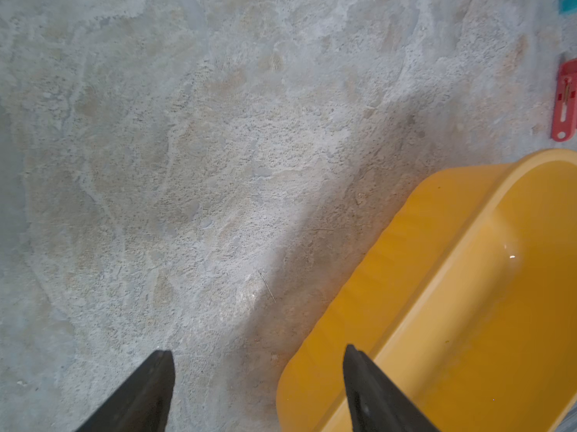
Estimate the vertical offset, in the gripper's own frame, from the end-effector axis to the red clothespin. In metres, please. up: 0.06 meters
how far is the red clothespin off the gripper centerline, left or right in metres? right: 0.25 meters
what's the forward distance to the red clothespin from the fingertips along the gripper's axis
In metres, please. 0.16 meters
